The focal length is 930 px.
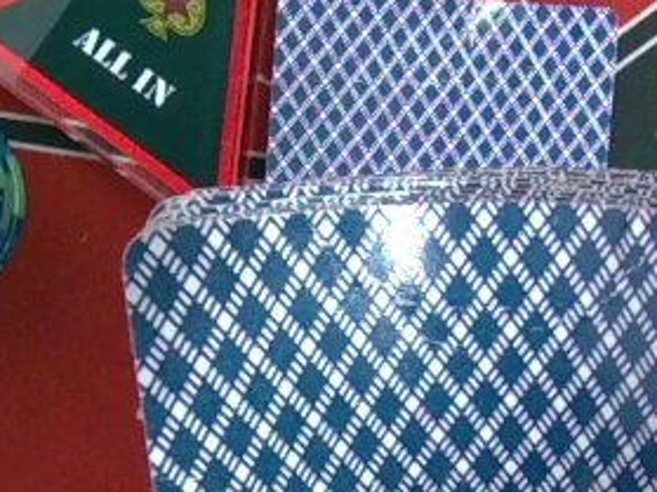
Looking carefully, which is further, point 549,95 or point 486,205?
point 549,95

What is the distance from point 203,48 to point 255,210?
0.112 metres

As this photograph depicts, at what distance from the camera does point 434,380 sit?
0.070 m

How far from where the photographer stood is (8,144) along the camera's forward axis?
0.182 m

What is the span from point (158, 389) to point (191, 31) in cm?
11.6

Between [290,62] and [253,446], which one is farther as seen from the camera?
[290,62]

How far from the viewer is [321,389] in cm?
7.1

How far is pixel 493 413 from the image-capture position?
0.069 meters

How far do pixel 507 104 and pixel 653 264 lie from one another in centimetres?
10.8

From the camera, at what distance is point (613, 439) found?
0.068m

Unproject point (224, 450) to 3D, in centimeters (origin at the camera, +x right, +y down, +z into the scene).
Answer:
(-0.8, 1.6, 7.2)

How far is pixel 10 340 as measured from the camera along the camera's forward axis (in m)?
0.181

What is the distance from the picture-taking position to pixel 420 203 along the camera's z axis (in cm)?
6.8

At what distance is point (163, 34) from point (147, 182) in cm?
2.7

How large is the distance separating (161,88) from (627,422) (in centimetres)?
12.7

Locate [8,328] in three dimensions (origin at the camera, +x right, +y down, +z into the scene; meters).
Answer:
(-0.058, 0.016, 0.181)

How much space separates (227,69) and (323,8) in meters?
0.020

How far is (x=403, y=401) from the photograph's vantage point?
0.231 ft

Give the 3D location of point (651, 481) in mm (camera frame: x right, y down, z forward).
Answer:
(25, 18, 67)

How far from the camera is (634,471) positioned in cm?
6.8

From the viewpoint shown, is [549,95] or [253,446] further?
[549,95]
